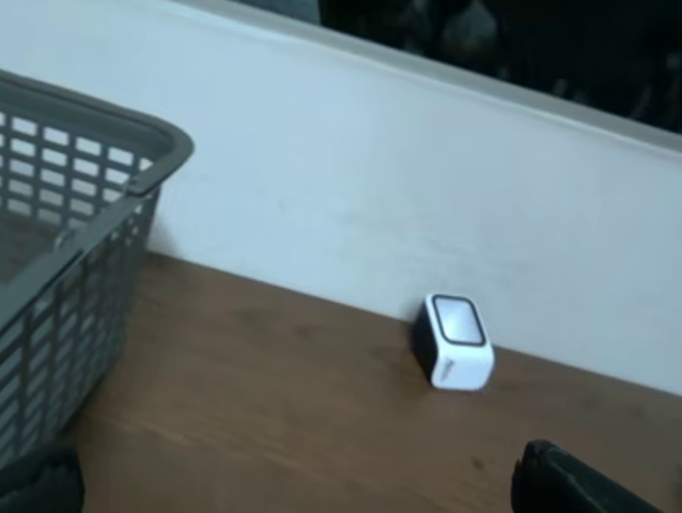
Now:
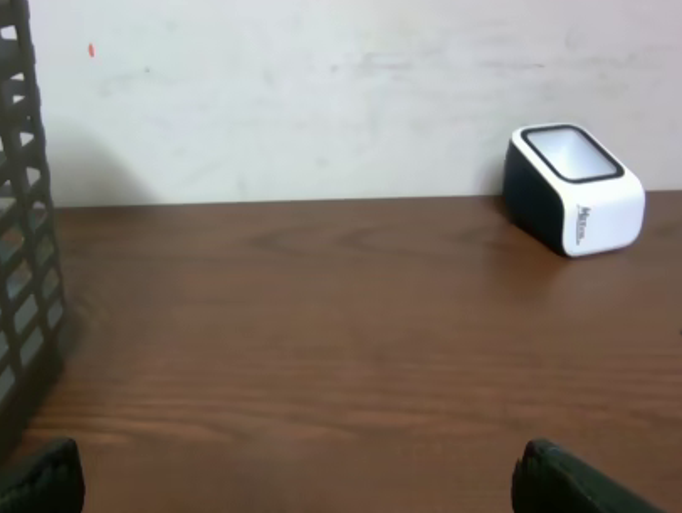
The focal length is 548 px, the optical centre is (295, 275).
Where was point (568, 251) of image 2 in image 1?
[435, 384]
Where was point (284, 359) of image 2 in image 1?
[238, 406]
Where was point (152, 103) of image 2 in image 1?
[199, 195]
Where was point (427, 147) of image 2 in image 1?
[375, 279]
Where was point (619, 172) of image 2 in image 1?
[482, 343]
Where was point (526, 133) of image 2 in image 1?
[436, 297]
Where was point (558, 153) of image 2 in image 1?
[450, 318]
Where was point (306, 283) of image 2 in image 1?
[265, 356]
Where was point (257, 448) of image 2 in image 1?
[209, 457]
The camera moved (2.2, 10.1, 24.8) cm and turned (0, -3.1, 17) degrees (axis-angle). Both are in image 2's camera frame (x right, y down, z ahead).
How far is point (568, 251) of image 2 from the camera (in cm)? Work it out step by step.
Same point in image 1: (435, 384)
Lens distortion: small
With the camera's turn undone = (435, 384) rotated by (0, 3.1, -17) degrees = (493, 335)
Shift in y = 335 - 251 = 84 px
Pixels from centre = 335 - 275 = 60 px
Depth = (focal length · move down - pixels from centre · move ahead) / shift = (548 · 10.1 - 60 · 24.8) / 84 = (5534.8 - 1488) / 84 = 4046.8 / 84 = 48.2 cm
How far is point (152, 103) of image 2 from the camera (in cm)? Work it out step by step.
Same point in image 1: (199, 195)
Lens distortion: small
With the camera's turn undone = (199, 195) rotated by (0, 3.1, -17) degrees = (210, 223)
Shift in y = 223 - 103 = 120 px
Pixels from centre = 223 - 275 = -52 px
Depth = (focal length · move down - pixels from centre · move ahead) / shift = (548 · 10.1 - (-52) · 24.8) / 120 = (5534.8 - (-1289.6)) / 120 = 6824.4 / 120 = 56.9 cm
